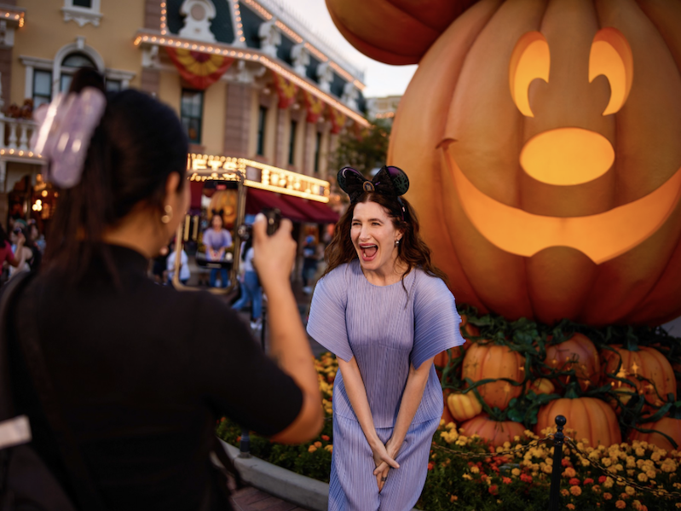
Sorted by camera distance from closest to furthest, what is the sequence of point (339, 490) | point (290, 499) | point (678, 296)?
point (339, 490) → point (290, 499) → point (678, 296)

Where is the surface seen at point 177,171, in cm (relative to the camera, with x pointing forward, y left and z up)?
(108, 30, 16)

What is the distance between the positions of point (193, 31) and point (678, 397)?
14.5 meters

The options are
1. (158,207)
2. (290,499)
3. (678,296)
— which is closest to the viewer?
(158,207)

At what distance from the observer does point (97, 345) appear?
95 cm

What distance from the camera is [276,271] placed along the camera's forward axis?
1.16m

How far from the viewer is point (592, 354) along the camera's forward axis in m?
3.82

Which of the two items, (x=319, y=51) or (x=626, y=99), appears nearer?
(x=626, y=99)

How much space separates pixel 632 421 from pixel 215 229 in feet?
11.2

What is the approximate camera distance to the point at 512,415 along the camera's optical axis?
3762mm

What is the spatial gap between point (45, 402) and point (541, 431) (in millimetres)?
3289

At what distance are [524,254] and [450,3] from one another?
73.0 inches

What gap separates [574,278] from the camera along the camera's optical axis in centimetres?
369

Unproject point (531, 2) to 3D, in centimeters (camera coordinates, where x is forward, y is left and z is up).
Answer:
(384, -127, 168)

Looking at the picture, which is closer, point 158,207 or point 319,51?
point 158,207

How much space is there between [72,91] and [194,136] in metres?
15.6

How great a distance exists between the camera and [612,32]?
142 inches

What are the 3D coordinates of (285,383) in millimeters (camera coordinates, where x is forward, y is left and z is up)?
(1018, 97, -224)

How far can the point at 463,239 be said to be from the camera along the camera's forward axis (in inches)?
151

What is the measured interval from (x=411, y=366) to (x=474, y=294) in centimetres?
195

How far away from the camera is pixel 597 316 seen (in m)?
3.97

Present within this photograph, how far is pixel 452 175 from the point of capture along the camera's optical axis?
380 centimetres

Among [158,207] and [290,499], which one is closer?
[158,207]
